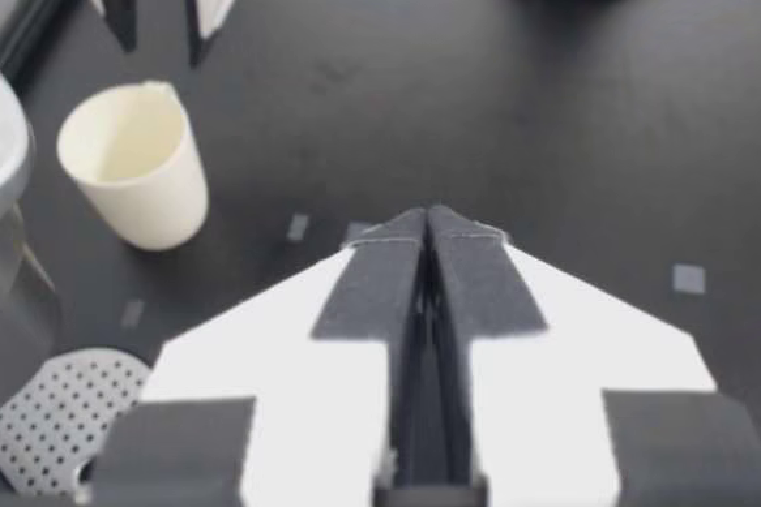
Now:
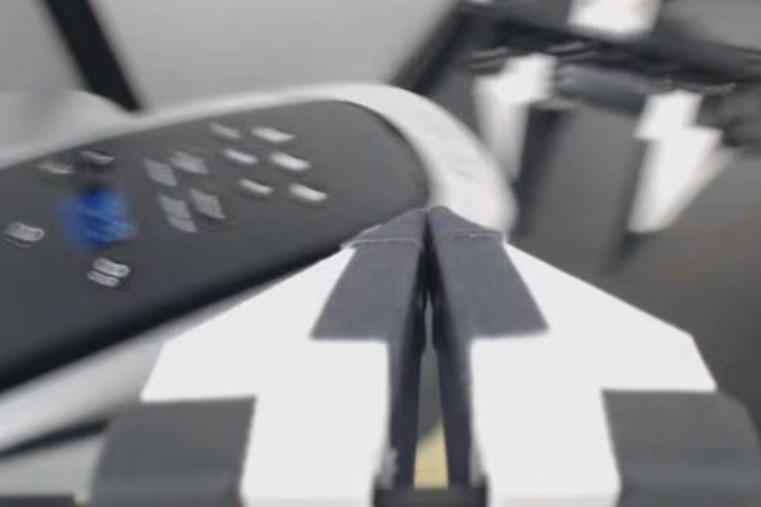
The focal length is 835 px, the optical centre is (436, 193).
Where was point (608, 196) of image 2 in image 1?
[280, 72]
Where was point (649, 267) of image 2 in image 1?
[324, 139]
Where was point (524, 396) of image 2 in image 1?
on the gripper
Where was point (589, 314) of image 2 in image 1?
on the gripper
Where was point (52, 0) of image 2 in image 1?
out of view
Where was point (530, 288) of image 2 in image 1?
on the gripper
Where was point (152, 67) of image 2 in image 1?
out of view
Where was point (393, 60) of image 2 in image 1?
out of view
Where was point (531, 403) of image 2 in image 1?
on the gripper
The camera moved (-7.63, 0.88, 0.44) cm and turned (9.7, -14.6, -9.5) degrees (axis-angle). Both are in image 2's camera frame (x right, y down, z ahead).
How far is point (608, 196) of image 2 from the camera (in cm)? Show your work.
In image 1: (280, 72)
Lens distortion: small
Without the rotation = (280, 72) rotated by (-9.7, 14.6, 9.5) degrees = (505, 209)
Shift in x = 505 - 608 = -103 px
Pixels from centre = 505 - 436 = 69 px
Depth = (focal length * move right - pixels from centre * move ahead) / shift = (835 * (-7.63) - 69 * 0.44) / (-103) = (-6371.05 - 30.36) / (-103) = -6401.41 / (-103) = 62.1 cm
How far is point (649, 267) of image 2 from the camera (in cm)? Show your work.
In image 1: (324, 139)
Lens distortion: small
Without the rotation = (324, 139) rotated by (-9.7, 14.6, 9.5) degrees = (536, 281)
Shift in x = 536 - 649 = -113 px
Pixels from centre = 536 - 436 = 100 px
Depth = (focal length * move right - pixels from centre * move ahead) / shift = (835 * (-7.63) - 100 * 0.44) / (-113) = (-6371.05 - 44) / (-113) = -6415.05 / (-113) = 56.8 cm
